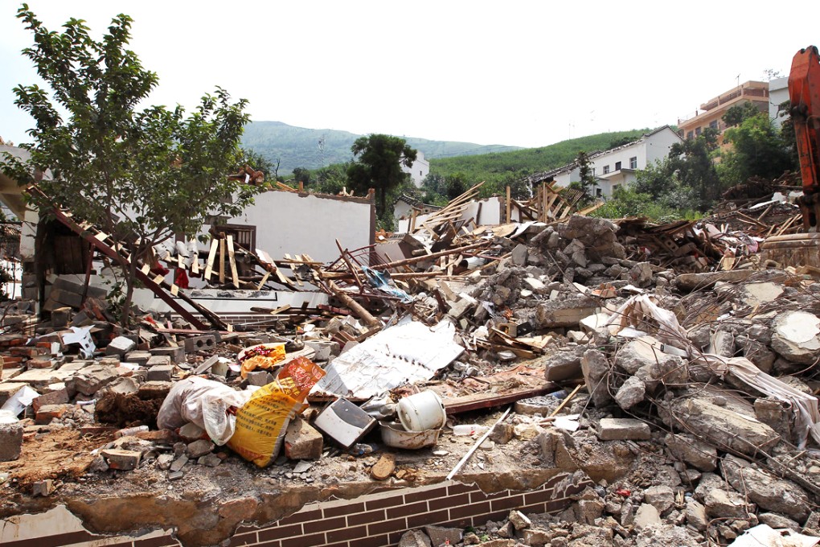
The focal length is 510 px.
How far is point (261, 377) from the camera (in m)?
6.211
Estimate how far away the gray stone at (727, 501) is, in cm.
351.6
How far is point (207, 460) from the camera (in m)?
3.826
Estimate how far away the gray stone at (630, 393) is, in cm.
431.6
